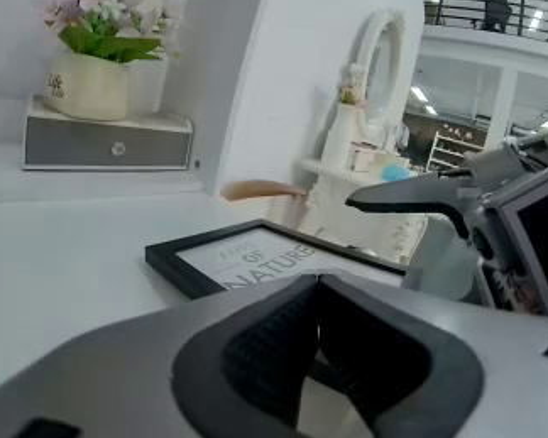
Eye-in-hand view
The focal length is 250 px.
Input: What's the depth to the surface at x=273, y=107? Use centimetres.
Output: The camera is 71.9 centimetres from the surface at x=273, y=107.
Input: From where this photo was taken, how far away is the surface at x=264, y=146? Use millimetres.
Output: It's 769 millimetres away.
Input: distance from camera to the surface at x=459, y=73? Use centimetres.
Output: 295.0 centimetres, roughly.
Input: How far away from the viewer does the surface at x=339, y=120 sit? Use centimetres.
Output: Roughly 82.8 centimetres from the viewpoint.
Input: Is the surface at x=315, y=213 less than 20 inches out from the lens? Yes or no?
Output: no
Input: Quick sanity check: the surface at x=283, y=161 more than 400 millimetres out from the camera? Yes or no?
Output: yes
